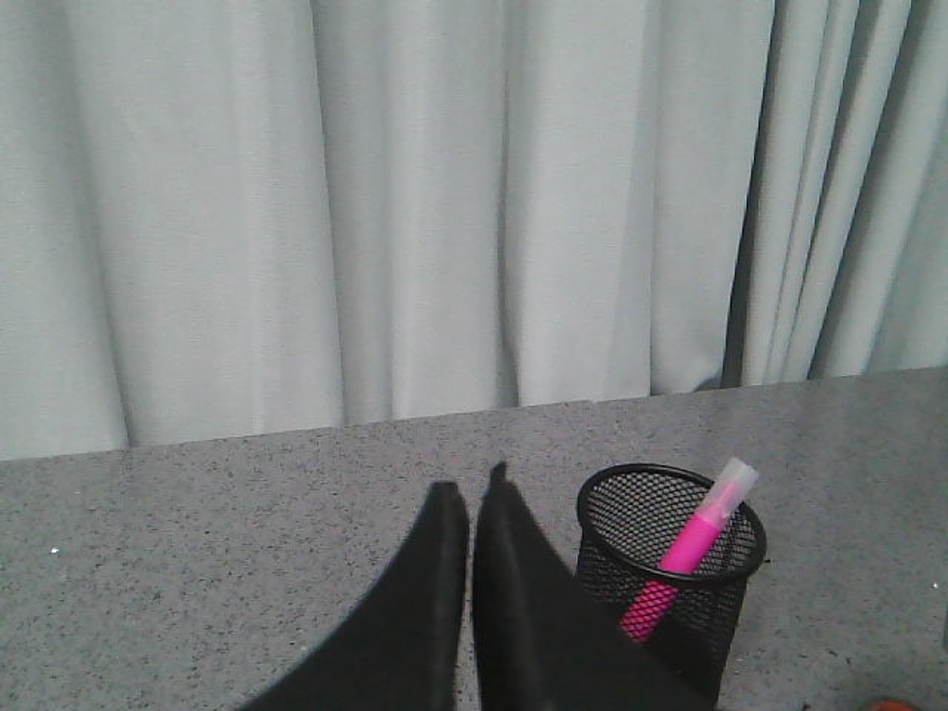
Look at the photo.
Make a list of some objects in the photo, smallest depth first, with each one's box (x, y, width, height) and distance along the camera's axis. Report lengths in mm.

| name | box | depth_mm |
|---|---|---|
| pink highlighter | [621, 458, 137, 185] | 339 |
| black mesh pen holder | [576, 464, 190, 238] | 393 |
| white curtain | [0, 0, 948, 458] | 512 |

